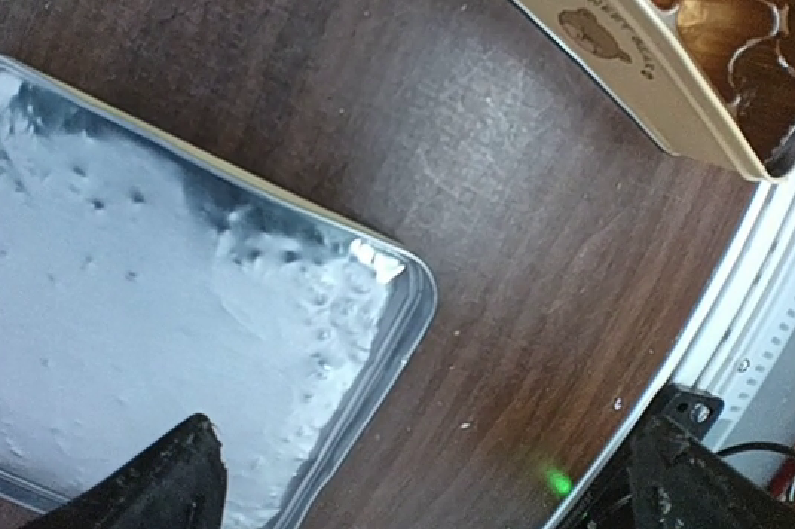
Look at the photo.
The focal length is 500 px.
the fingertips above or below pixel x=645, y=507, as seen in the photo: above
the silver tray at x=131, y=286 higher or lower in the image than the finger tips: higher
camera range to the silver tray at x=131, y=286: 5.8 inches
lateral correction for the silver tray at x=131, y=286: left
